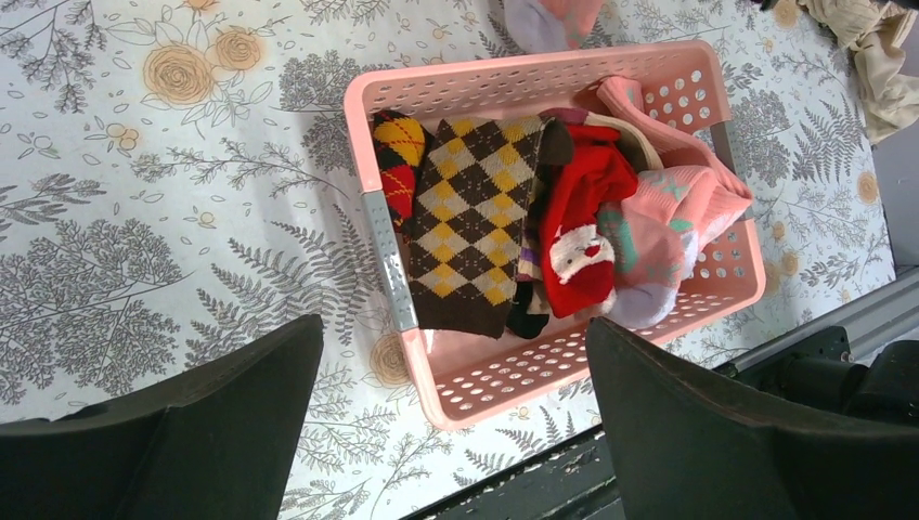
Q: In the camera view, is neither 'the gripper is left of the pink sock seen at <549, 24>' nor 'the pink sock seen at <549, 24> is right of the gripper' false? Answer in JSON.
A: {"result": "yes"}
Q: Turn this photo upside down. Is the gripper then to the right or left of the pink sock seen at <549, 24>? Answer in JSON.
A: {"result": "right"}
